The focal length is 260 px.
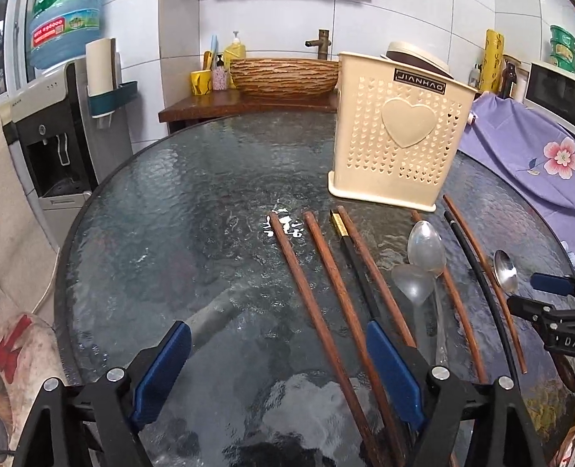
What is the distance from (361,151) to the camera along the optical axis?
0.244 m

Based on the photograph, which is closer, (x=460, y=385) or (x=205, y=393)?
(x=460, y=385)

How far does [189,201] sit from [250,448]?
0.240 meters

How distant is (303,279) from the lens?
0.602ft

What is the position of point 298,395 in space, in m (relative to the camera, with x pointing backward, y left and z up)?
(-0.120, -0.007, -0.088)

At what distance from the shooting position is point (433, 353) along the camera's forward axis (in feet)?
0.445

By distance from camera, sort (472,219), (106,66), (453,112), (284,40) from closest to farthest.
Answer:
(453,112) < (472,219) < (106,66) < (284,40)

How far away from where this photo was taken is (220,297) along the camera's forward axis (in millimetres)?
171

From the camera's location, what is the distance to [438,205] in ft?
0.948

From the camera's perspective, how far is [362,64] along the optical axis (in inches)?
7.24

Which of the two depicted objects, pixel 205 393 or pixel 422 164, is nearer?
pixel 205 393

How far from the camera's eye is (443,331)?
0.148 m

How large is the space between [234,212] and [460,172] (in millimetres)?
432

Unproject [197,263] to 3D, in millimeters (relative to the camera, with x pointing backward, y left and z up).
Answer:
(-195, 72, -24)

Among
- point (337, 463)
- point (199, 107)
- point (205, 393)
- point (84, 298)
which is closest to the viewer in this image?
point (337, 463)

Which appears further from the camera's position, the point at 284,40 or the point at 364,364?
the point at 284,40

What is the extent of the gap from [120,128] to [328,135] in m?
0.723

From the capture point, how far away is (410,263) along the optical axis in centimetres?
20.3

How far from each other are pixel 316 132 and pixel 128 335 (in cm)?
46.2

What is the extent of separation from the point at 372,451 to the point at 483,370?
0.098 meters

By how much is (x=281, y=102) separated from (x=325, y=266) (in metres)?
0.663

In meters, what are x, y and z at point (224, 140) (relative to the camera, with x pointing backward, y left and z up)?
(-0.421, 0.108, 0.165)

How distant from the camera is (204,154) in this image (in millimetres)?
371
